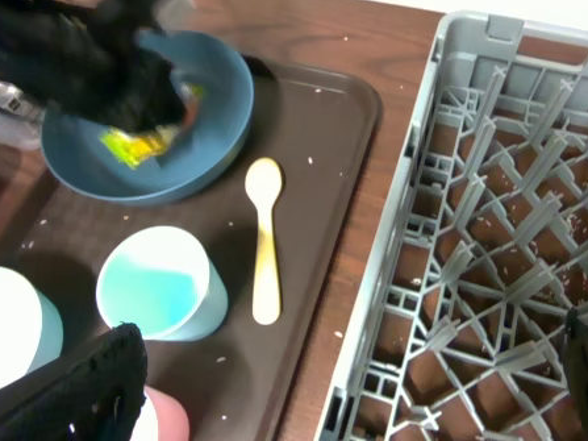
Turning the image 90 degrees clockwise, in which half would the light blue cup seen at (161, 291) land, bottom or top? top
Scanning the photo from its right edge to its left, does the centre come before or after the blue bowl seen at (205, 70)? before
